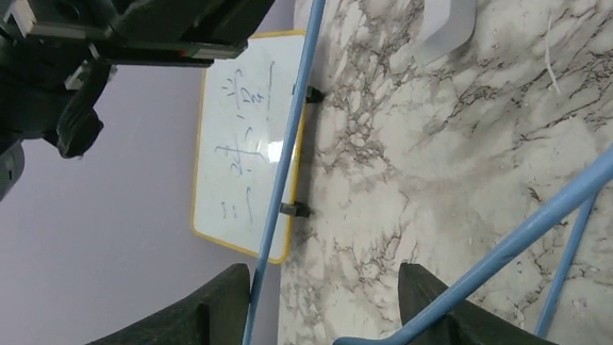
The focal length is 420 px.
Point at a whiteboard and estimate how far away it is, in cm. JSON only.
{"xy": [247, 98], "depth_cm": 57.8}
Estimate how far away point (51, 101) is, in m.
0.191
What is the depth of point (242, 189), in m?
0.592
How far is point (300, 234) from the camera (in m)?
0.583
